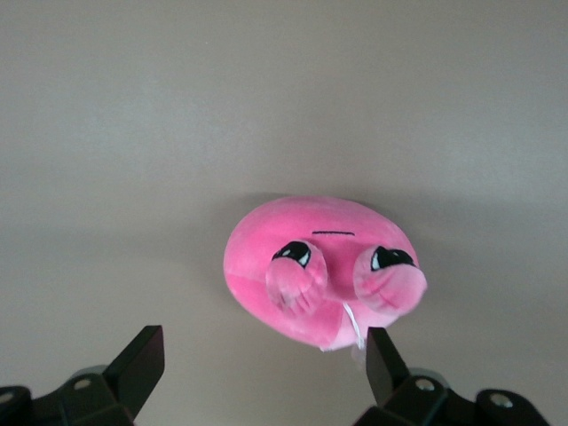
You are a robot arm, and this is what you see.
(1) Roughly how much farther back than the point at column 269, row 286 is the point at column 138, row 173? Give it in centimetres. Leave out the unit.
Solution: 17.1
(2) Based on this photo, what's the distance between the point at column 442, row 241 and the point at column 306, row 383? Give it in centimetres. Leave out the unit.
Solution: 24.9
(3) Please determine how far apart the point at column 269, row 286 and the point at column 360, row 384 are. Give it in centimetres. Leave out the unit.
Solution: 29.2
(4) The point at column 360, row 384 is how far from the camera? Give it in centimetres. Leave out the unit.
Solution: 44.3
